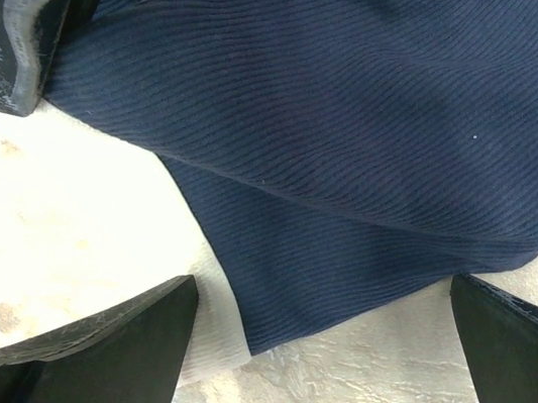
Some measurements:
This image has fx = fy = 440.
Relative to the hand, does the navy fabric at (406, 120) fall on the left or right?
A: left B: right
B

Is the navy fabric at (406, 120) beyond where the jaws end up after a 0.01 meters advance along their pointing direction?
A: Yes B: No
A

